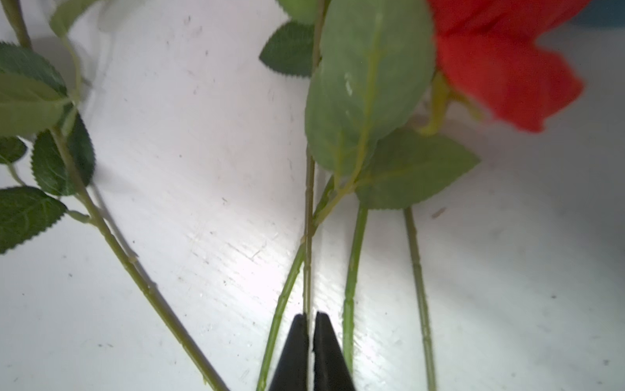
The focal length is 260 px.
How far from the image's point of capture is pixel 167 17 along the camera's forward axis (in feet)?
0.44

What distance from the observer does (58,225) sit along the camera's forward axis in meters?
0.16

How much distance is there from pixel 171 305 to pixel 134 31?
0.14 metres

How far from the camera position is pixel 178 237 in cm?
15.0

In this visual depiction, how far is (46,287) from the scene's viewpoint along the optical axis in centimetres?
16.4

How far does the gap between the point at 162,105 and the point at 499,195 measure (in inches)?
7.04

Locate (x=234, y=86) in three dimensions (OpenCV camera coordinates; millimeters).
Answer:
(-41, -54, 135)

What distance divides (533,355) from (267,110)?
17.9cm

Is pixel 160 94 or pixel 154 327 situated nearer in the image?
pixel 160 94

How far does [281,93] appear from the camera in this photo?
133mm

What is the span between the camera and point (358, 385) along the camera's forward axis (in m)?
0.15

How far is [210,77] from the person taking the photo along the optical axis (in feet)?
0.44

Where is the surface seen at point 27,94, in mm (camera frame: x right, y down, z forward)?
(-136, -45, 122)

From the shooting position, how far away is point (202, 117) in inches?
5.47

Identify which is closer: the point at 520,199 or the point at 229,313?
the point at 520,199

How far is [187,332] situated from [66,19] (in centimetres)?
17.2

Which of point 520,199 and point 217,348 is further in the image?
point 217,348

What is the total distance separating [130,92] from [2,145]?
0.07 metres

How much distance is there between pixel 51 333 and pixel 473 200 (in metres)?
0.26

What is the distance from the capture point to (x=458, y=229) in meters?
0.14

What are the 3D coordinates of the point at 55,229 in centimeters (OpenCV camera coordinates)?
(-15.3, 1.8, 15.8)
